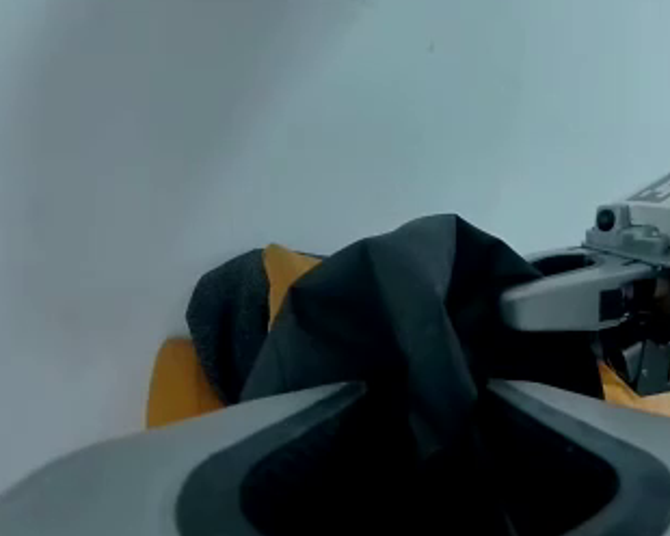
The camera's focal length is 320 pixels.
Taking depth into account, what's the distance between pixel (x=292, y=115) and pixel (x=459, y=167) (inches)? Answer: approx. 8.8in
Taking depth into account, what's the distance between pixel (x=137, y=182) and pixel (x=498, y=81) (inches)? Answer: approx. 17.0in
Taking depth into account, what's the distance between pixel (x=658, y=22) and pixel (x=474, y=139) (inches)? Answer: approx. 25.6in
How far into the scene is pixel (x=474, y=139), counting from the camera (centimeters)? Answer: approx. 37.9cm
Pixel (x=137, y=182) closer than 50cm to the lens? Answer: yes
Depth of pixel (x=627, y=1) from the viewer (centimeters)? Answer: approx. 33.6cm
